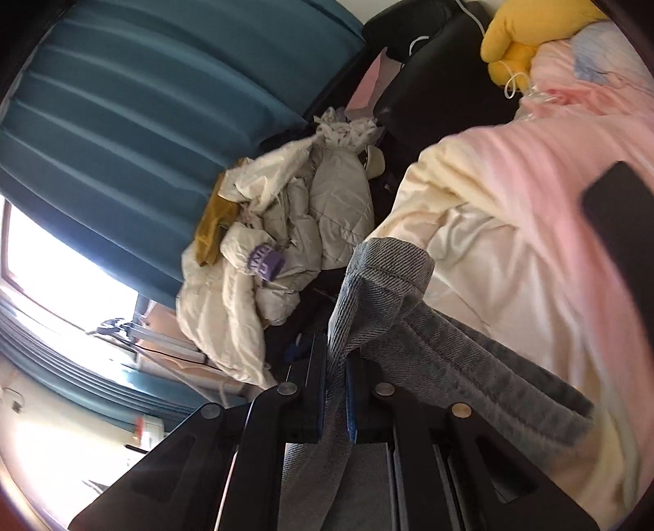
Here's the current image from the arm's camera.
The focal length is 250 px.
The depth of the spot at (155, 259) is 94 cm.
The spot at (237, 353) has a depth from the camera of 73 cm.
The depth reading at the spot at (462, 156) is 19 cm.
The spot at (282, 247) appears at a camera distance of 64 cm.
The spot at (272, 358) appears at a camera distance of 78 cm.
